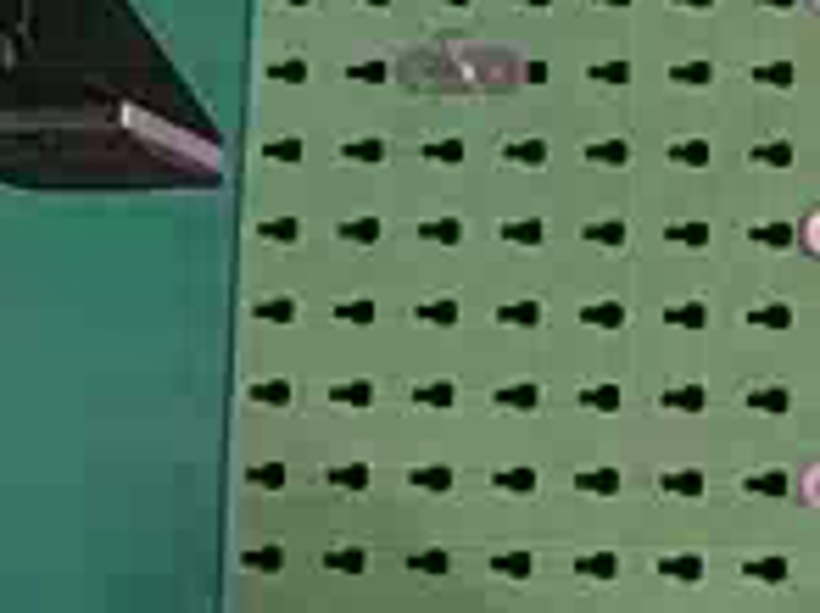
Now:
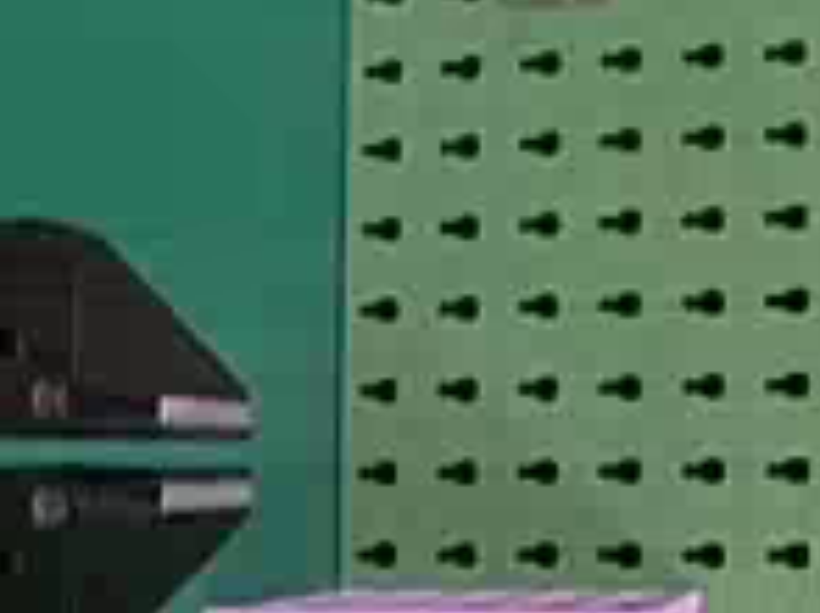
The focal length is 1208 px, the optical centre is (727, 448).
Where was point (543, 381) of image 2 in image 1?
[435, 471]
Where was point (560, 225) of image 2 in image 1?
[457, 314]
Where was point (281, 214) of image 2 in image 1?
[169, 298]
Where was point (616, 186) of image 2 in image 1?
[514, 277]
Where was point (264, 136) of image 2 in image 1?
[154, 220]
